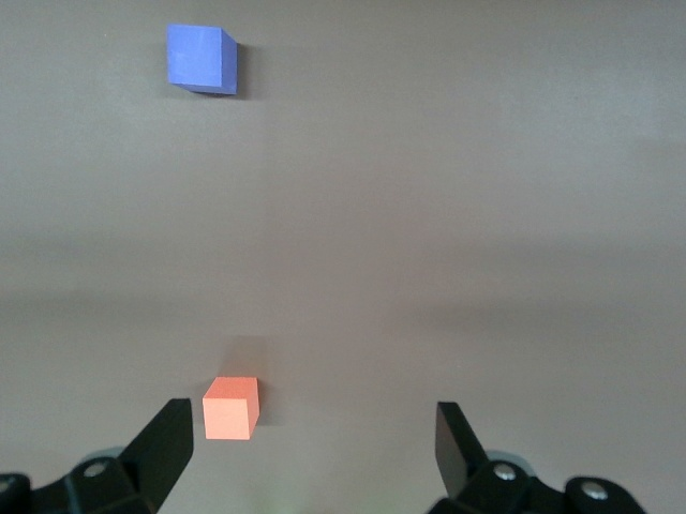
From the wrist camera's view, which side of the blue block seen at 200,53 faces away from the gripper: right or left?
left
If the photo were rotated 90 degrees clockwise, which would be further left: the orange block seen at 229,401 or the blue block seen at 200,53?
the orange block
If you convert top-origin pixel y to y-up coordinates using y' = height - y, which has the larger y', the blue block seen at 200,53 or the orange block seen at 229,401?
the blue block
